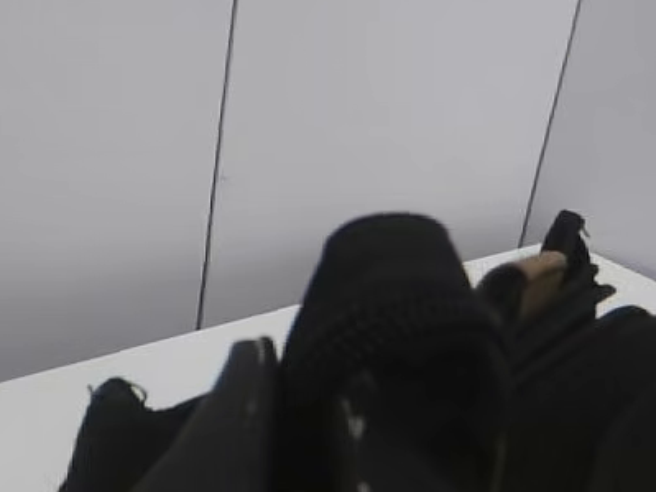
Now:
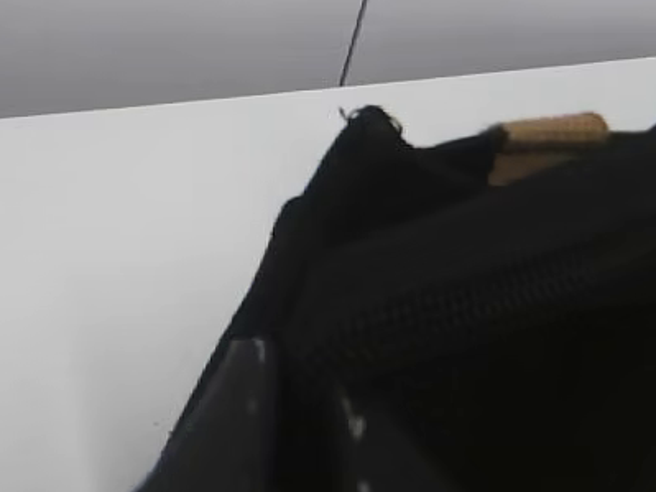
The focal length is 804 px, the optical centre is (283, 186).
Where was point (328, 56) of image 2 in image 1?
[182, 301]
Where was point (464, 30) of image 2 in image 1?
[306, 257]
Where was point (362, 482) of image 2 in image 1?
on the gripper
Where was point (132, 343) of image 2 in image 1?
out of view
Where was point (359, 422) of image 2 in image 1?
on the gripper
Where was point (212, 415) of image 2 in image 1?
on the gripper
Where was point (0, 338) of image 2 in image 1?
out of view
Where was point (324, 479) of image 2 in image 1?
on the gripper
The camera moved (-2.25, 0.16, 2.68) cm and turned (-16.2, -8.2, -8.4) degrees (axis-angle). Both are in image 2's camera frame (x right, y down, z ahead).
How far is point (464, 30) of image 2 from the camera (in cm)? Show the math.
In image 1: (306, 257)
Lens distortion: small
Without the rotation = (306, 257) rotated by (16.2, 8.2, 8.4) degrees = (430, 39)
Parallax in x = 430 - 464 = -34 px
Pixels from centre = 430 - 283 = 147 px
Depth = (focal length · move right - pixels from centre · move ahead) / parallax = (804 · (-2.25) - 147 · 2.68) / (-34) = (-1809 - 393.96) / (-34) = -2202.96 / (-34) = 64.8 cm
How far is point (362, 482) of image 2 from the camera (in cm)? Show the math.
In image 1: it moves with the camera, so can't triangulate
Depth by eye ≈ 7.9 cm
